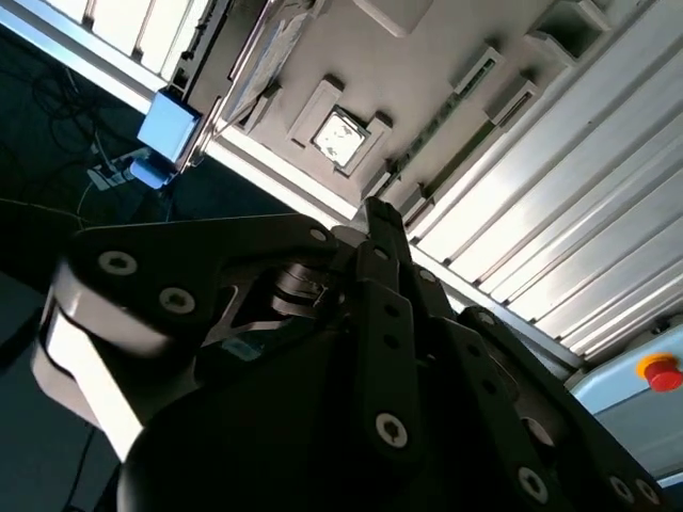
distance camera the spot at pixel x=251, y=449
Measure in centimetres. 6.0 centimetres
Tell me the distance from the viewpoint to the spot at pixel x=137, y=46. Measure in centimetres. 32.3 centimetres
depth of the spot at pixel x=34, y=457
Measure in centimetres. 125.1 centimetres
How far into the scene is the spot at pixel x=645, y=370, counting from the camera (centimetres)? 41.6 centimetres
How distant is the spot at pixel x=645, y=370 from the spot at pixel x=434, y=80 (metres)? 0.355 metres
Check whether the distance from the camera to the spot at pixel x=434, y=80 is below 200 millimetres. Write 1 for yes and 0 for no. 0
